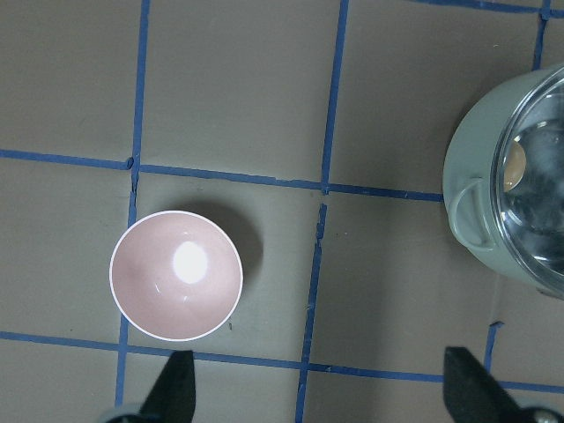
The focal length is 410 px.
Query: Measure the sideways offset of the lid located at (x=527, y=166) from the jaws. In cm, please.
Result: 26.5 cm right
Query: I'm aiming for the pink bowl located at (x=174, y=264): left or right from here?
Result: left
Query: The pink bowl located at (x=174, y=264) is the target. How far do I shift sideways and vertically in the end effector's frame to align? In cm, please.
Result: 15.4 cm left, 4.8 cm down
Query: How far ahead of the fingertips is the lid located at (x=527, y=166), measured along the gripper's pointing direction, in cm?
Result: ~32.3 cm
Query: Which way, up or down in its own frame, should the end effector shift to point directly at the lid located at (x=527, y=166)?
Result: up
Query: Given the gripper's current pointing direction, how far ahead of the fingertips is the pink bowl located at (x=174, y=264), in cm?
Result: ~35.2 cm
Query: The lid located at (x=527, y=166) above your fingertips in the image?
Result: yes
